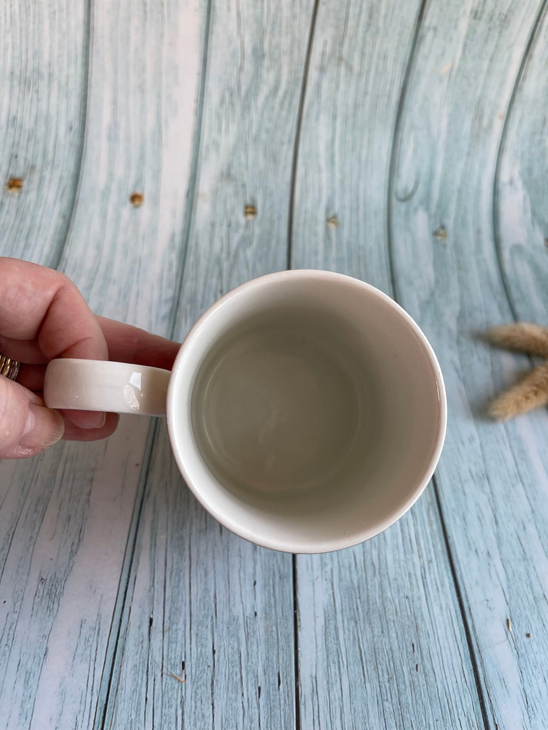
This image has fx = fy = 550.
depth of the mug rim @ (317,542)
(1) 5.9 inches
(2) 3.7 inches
(1)
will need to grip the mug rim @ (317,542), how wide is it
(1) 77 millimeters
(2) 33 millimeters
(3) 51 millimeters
(1)
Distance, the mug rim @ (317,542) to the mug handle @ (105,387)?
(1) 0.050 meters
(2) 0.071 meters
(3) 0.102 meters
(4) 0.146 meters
(2)
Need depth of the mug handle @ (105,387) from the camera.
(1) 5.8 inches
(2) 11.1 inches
(1)
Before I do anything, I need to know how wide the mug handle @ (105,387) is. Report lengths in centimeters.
1.4 centimeters
